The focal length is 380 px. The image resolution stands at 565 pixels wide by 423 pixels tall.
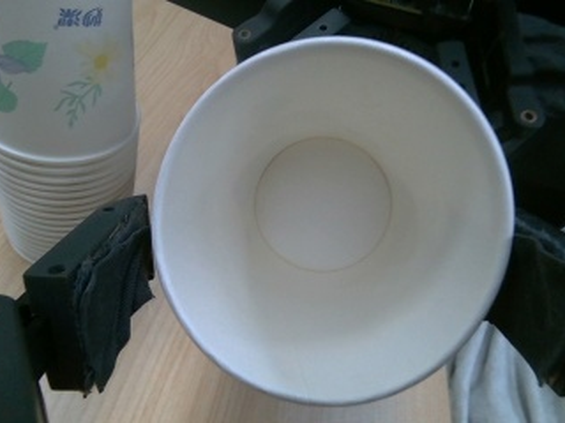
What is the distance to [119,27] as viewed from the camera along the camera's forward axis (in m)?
0.140

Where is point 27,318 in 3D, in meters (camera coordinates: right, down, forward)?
(-0.045, 0.019, 0.065)

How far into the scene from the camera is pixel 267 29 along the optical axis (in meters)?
0.145

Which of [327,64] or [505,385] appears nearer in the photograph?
[327,64]

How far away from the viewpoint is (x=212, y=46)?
436mm

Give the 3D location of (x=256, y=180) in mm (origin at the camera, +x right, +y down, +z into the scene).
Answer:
(-8, -10, 124)

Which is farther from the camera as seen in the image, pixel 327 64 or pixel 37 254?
pixel 37 254

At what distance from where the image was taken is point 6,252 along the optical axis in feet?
0.715

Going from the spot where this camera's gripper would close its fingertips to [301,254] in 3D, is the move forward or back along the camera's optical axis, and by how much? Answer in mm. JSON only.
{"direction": "forward", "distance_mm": 19}

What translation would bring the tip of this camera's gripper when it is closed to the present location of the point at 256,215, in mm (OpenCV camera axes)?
(-13, -6, 17)

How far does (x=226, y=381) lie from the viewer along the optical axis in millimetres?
217

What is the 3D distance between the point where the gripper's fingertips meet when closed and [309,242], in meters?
0.019

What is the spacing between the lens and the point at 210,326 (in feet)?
0.280

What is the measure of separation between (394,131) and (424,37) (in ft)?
0.221

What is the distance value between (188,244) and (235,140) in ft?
0.093

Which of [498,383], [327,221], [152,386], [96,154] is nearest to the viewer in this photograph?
[327,221]

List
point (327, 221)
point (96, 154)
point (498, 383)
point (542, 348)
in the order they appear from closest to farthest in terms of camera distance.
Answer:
point (542, 348) < point (327, 221) < point (96, 154) < point (498, 383)

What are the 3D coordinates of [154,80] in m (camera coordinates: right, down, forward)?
(-0.124, -0.127, 0.364)

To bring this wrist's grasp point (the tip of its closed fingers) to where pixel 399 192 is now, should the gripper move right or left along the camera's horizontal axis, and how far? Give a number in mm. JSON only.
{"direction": "right", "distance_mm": 30}

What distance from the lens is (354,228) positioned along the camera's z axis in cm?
12.8

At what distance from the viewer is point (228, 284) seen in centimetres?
9.9

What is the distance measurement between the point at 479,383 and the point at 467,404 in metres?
0.019

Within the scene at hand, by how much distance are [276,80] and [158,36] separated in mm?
391

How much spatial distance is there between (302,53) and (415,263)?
0.059 metres

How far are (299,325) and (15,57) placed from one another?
13.0 cm

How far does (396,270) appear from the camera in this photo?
0.107 m

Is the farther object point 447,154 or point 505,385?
point 505,385
